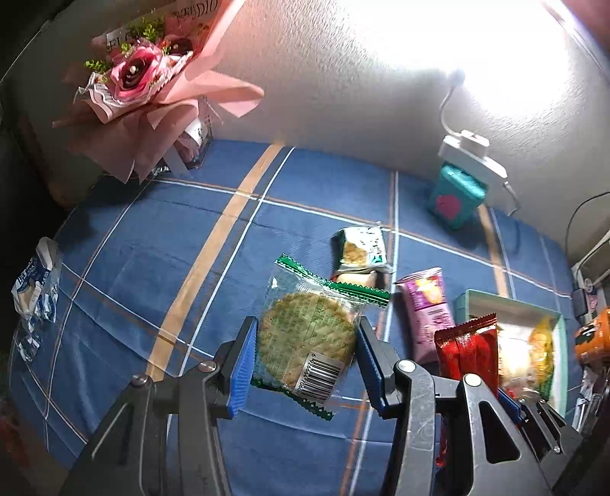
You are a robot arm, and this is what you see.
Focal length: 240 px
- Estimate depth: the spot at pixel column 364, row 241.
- approximately 10.7 inches
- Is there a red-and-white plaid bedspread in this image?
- no
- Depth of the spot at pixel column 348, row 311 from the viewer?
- approximately 4.4 inches
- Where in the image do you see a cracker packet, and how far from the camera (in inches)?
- column 309, row 336, 4.3 inches
